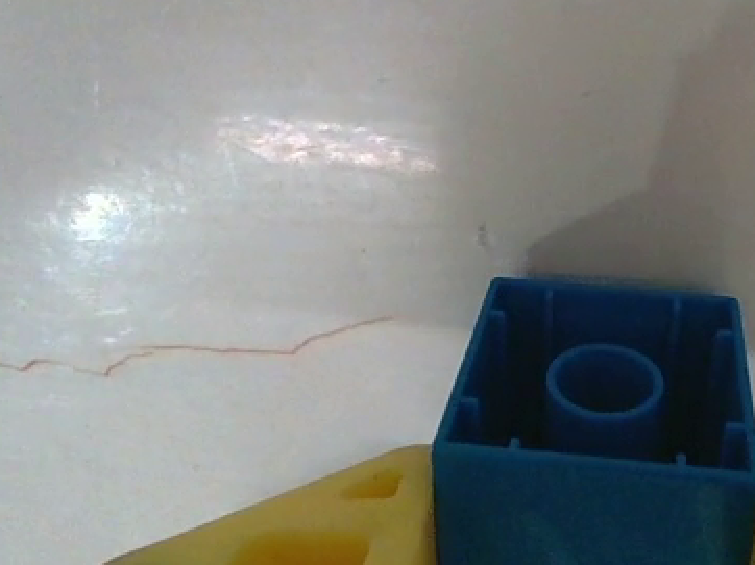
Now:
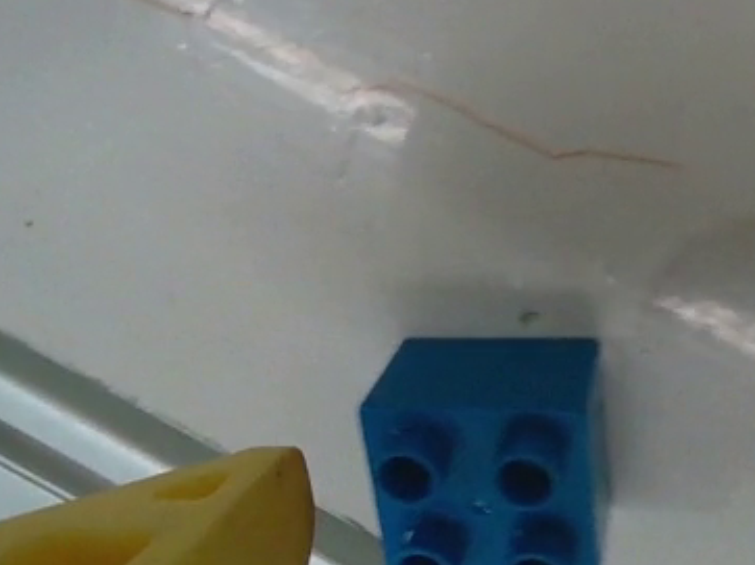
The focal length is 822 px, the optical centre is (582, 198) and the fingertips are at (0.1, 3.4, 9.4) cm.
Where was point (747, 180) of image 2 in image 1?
[458, 301]
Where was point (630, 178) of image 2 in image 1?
[363, 342]
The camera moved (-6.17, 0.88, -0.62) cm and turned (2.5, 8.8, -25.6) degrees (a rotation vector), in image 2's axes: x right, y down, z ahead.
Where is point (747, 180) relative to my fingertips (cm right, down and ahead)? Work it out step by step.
Match in image 1: (458, 301)
Lens distortion: small
With the camera's turn undone = (458, 301) rotated by (-2.5, -8.8, 25.6) degrees = (285, 246)
Disparity in x = 285 - 747 = -462 px
Pixels from centre = 285 - 582 = -297 px
Depth = (focal length * move right - pixels from centre * move ahead) / disparity = (822 * (-6.17) - (-297) * (-0.62)) / (-462) = (-5071.74 - 184.14) / (-462) = -5255.88 / (-462) = 11.4 cm
Right of the camera = (x - centre x) * depth / focal length = (747 - 582) * 11.4 / 822 = 2.3 cm
Down from the camera = (y - centre y) * depth / focal length = (180 - 198) * 11.4 / 822 = -0.2 cm
From the fingertips = (right, down, depth) - fingertips = (2.3, -0.2, 11.4) - (0.1, 3.4, 9.4) = (2.2, -3.6, 2.0) cm
Would the fingertips close on that exact spot? no
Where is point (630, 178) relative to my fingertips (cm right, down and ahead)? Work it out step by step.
Match in image 1: (363, 342)
Lens distortion: small
With the camera's turn undone = (363, 342) rotated by (-2.5, -8.8, 25.6) degrees = (170, 242)
Disparity in x = 170 - 630 = -460 px
Pixels from centre = 170 - 582 = -412 px
Depth = (focal length * move right - pixels from centre * move ahead) / disparity = (822 * (-6.17) - (-412) * (-0.62)) / (-460) = (-5071.74 - 255.44) / (-460) = -5327.18 / (-460) = 11.6 cm
Right of the camera = (x - centre x) * depth / focal length = (630 - 582) * 11.6 / 822 = 0.7 cm
Down from the camera = (y - centre y) * depth / focal length = (178 - 198) * 11.6 / 822 = -0.3 cm
From the fingertips = (right, down, depth) - fingertips = (0.7, -0.3, 11.6) - (0.1, 3.4, 9.4) = (0.6, -3.7, 2.2) cm
Would the fingertips close on that exact spot? no
